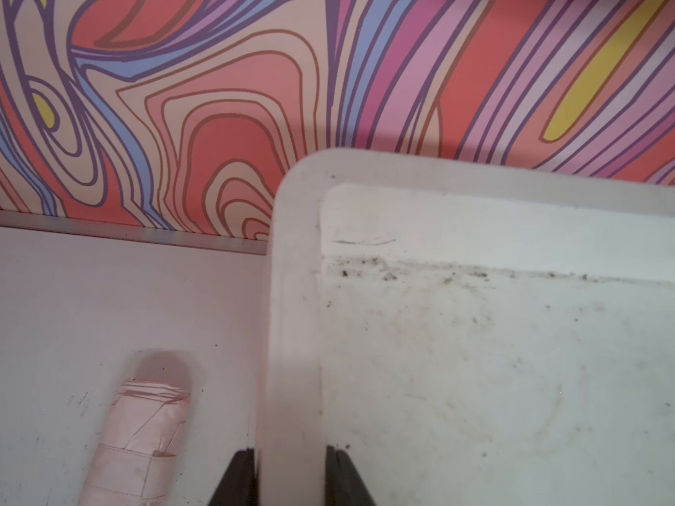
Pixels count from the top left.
Operator: From the fingertips, how far forward (along the gripper axis) is the fabric at column 127, row 484? Report lengths in centimetres. Digits only.
Robot: 10.0
Operator: how far left-right is the fabric at column 127, row 484 relative to the hand
Report lengths in centimetres. Digits only. Use signs: + is right.
Robot: -12.8
